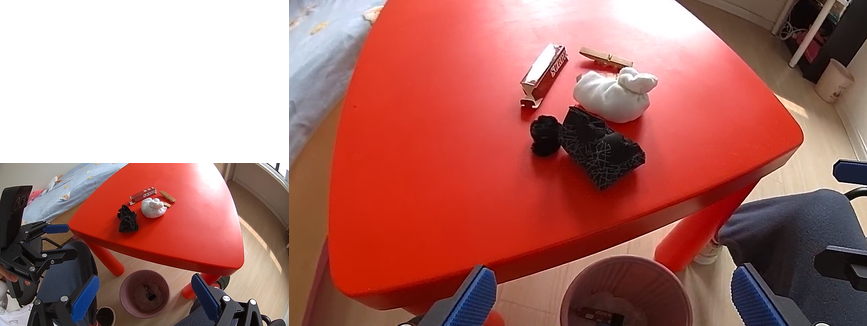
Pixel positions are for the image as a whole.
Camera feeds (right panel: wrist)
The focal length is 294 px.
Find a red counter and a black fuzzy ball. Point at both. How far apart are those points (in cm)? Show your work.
Red counter: pixel (429, 171), depth ≈ 19.7 cm
Black fuzzy ball: pixel (546, 136), depth ≈ 21.3 cm
Offset in the image plane ≈ 9.6 cm
Depth offset = 21.3 - 19.7 = 1.6 cm
Straight-line distance = √(offset in the image plane² + depth offset²) = √(9.6² + 1.6²) = 9.7 cm
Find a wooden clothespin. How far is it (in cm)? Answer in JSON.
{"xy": [604, 57], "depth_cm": 29.3}
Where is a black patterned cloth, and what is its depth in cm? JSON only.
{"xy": [603, 151], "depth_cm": 19.8}
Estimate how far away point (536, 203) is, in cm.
20.1
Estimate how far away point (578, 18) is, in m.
0.35
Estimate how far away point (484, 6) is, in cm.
34.6
